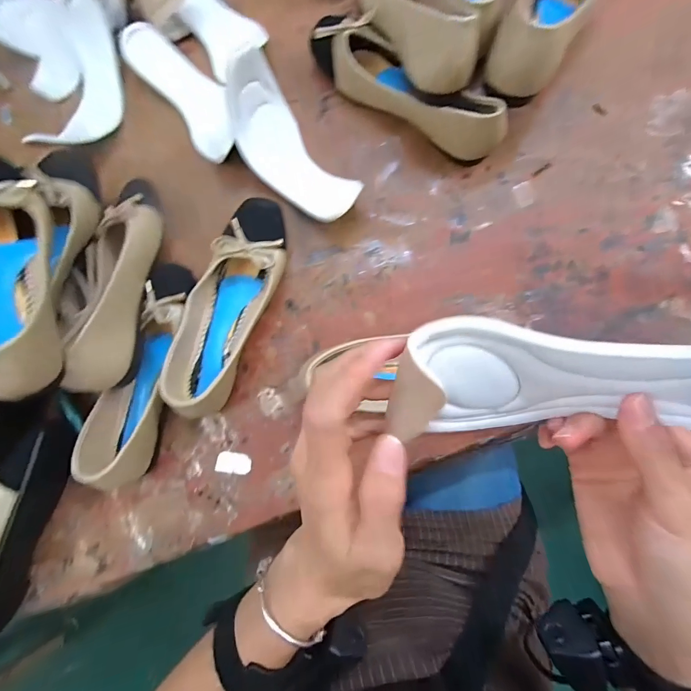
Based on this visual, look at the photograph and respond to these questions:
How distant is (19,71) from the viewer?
1.604 ft

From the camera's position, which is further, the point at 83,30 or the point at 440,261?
the point at 83,30

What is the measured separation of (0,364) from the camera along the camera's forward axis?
24.2 cm

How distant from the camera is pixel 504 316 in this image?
0.368 m

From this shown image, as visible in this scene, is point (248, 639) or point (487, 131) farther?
point (487, 131)

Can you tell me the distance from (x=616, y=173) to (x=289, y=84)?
0.387m

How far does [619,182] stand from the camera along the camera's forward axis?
36.3 cm

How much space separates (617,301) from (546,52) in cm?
23.6

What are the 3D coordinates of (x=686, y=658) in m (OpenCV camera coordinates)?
(0.187, 0.171, 0.193)

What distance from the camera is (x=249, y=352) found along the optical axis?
407mm

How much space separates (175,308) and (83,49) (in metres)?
0.379

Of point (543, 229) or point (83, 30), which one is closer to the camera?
point (543, 229)

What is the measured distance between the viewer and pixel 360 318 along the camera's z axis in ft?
1.279

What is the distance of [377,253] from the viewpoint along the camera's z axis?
39.9 cm

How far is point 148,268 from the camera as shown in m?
0.391

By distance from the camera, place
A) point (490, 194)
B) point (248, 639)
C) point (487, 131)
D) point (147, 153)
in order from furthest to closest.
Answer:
1. point (147, 153)
2. point (490, 194)
3. point (487, 131)
4. point (248, 639)

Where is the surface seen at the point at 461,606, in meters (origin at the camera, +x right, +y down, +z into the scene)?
(0.117, 0.261, 0.354)

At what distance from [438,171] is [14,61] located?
603 mm

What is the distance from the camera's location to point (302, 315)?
1.319 ft

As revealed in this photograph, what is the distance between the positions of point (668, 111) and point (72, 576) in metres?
0.819

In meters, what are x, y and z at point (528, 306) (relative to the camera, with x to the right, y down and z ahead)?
(0.192, -0.041, 0.370)

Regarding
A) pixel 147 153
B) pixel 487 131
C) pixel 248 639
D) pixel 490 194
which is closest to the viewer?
pixel 248 639

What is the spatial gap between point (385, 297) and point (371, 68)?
27.4 cm
